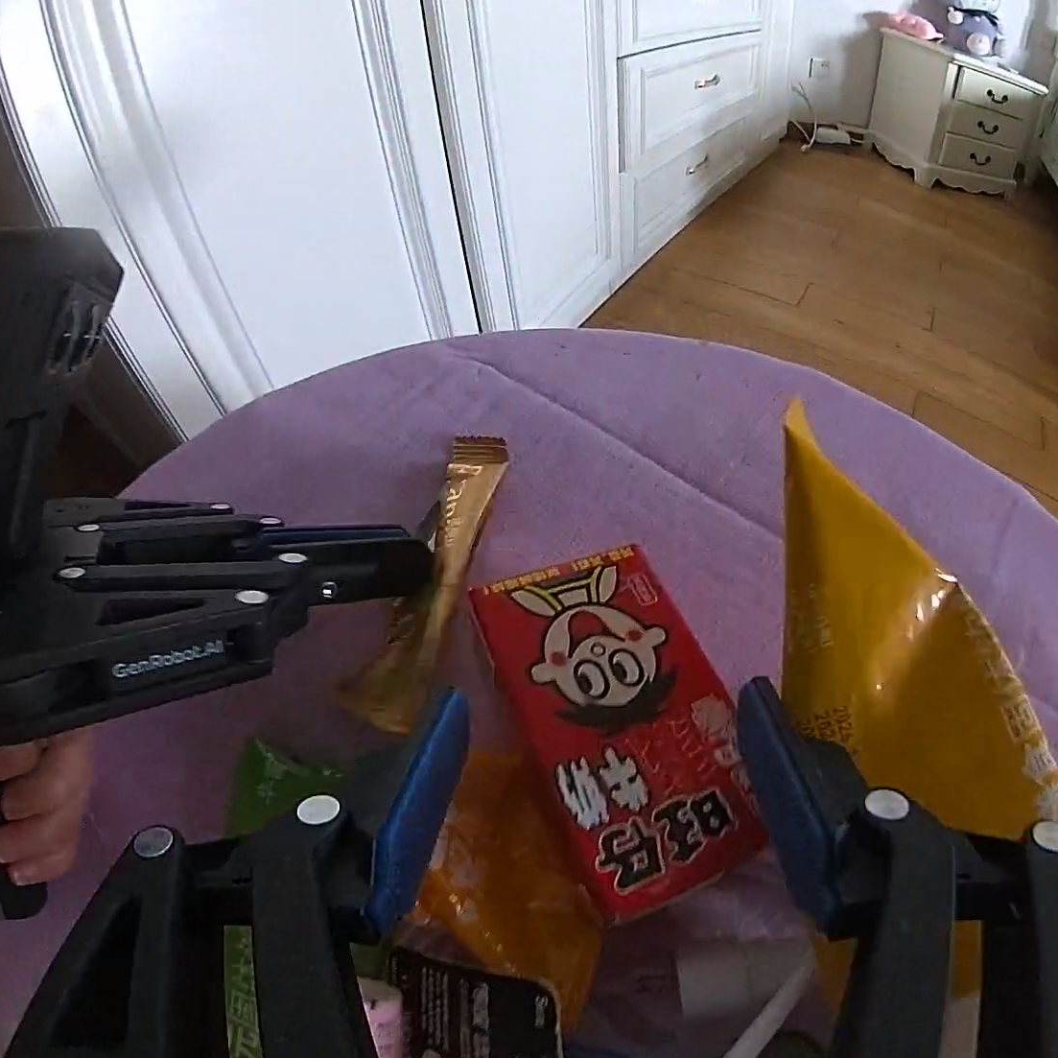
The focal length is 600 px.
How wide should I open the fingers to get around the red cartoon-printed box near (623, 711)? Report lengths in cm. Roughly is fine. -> around 4 cm
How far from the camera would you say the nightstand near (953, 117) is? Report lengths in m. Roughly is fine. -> around 1.47 m
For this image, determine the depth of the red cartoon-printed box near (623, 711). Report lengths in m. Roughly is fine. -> around 0.13 m
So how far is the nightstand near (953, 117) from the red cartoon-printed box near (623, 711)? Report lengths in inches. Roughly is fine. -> around 99 in
